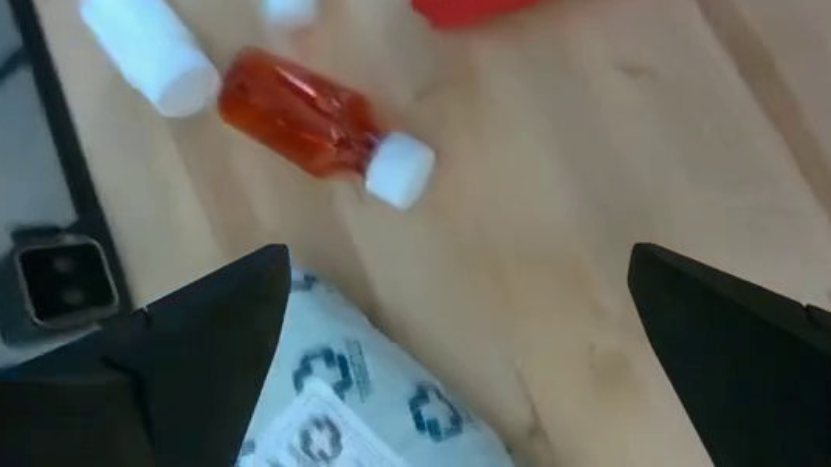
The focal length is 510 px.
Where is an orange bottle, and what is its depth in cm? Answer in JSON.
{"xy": [284, 104], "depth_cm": 22.2}
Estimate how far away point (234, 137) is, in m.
0.259
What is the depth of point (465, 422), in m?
0.198
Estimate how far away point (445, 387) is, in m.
0.222
